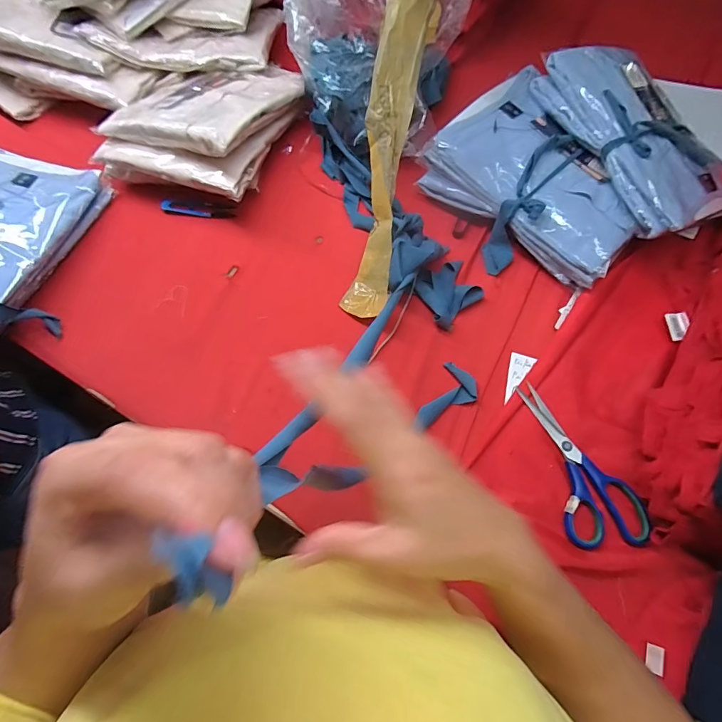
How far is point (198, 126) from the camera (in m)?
0.509
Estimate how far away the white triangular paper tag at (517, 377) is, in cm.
47.2
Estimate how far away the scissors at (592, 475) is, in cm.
43.0
